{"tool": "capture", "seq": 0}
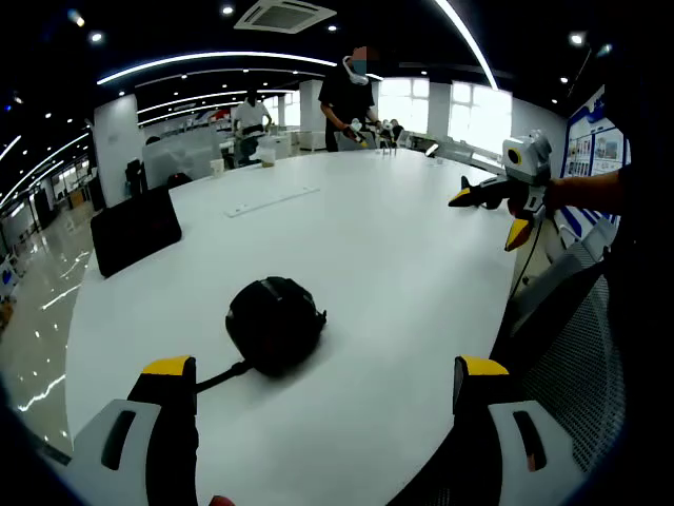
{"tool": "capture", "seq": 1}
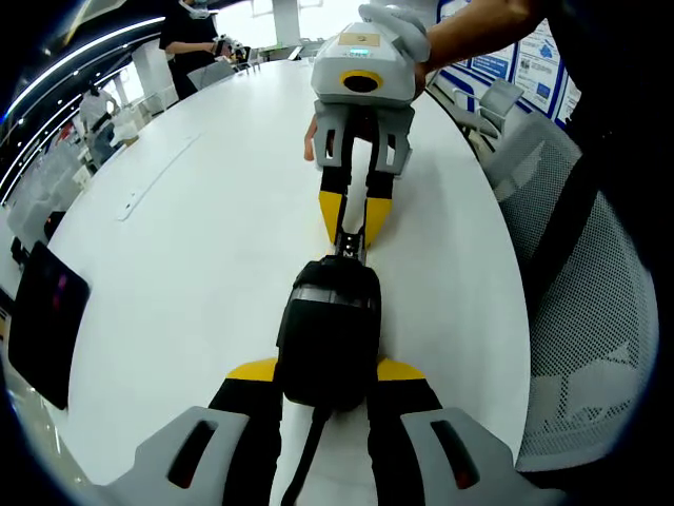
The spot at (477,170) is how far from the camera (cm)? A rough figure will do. 30
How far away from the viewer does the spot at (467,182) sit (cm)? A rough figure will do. 28
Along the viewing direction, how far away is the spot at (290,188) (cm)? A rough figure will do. 27
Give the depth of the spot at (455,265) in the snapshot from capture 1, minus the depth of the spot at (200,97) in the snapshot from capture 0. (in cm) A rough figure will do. -398
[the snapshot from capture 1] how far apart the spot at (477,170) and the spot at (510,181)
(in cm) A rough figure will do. 6
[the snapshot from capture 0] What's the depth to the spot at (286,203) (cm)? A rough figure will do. 60
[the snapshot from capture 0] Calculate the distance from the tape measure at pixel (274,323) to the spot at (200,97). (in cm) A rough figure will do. 700
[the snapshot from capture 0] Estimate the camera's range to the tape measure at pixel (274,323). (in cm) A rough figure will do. 18
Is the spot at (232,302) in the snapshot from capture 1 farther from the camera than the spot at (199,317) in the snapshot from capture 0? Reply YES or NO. NO.
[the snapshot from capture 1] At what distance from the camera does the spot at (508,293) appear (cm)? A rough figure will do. 18
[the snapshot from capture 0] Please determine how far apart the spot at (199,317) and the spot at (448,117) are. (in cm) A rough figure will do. 602
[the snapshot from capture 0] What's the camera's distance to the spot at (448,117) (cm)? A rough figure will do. 411
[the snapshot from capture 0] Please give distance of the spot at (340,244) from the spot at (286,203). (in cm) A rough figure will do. 26
